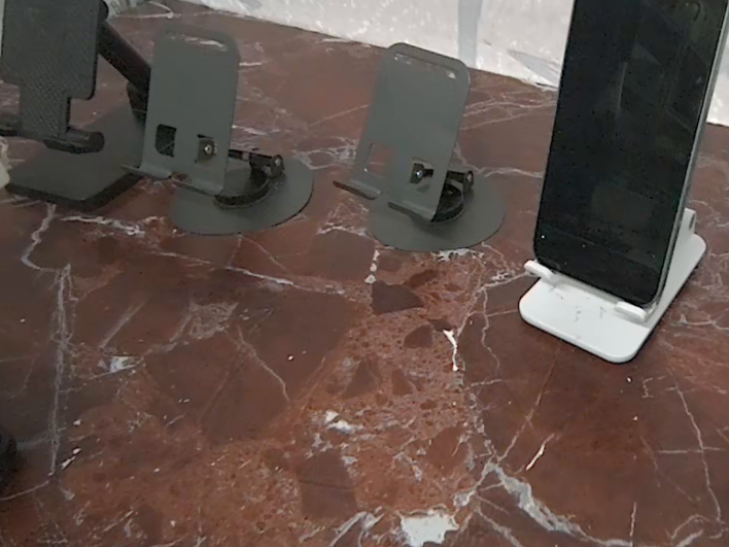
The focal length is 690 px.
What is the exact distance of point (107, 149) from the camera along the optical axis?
517 mm

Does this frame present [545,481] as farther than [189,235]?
No

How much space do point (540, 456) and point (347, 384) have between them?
9.6cm

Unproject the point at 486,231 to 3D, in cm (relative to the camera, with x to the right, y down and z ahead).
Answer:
(7.4, -2.3, 41.3)

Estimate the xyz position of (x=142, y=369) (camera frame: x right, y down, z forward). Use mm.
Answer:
(-96, 41, 370)

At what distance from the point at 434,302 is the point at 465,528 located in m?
0.126

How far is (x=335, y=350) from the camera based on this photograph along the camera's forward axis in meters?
0.359

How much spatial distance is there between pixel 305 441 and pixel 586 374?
0.128 m

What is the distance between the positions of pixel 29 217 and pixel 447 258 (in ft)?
0.825

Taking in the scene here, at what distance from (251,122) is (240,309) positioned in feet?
0.661

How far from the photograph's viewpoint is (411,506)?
0.286m

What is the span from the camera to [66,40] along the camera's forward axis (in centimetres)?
46.4

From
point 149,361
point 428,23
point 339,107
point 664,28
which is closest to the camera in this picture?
point 664,28

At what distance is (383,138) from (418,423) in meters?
0.155

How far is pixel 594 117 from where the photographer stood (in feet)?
0.989

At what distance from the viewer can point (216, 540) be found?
0.293 metres

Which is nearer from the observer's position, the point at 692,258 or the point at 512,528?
the point at 512,528

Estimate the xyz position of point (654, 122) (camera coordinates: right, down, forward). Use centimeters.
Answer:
(12.5, -6.2, 28.1)

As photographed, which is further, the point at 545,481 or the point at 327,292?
the point at 327,292

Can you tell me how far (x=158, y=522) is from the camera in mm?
305

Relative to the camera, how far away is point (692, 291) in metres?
0.348

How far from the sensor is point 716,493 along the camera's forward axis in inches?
10.25

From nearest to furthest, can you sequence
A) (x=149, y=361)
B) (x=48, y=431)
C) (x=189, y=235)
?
(x=48, y=431), (x=149, y=361), (x=189, y=235)
